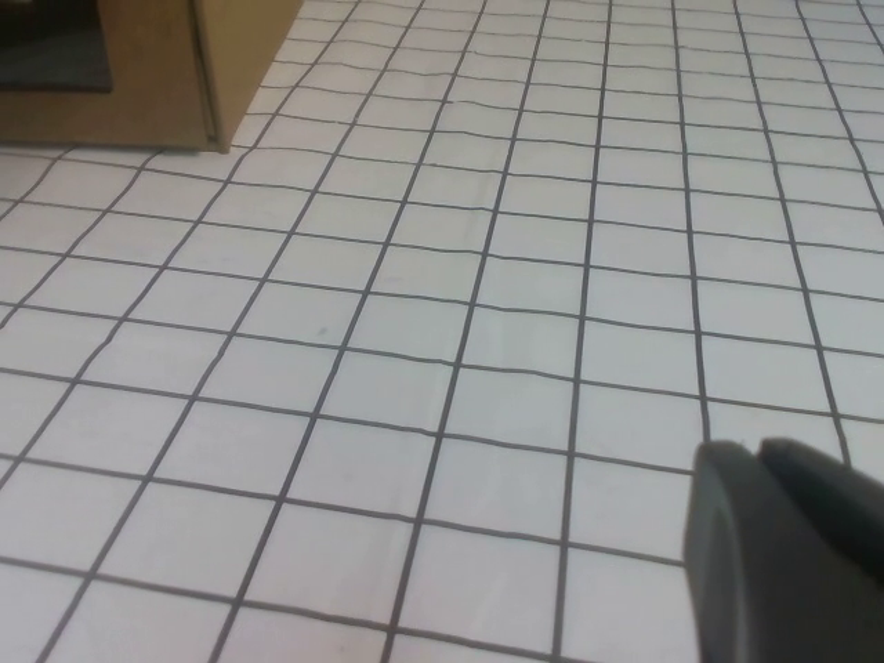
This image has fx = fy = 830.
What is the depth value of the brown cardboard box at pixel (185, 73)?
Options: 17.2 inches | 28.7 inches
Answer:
17.2 inches
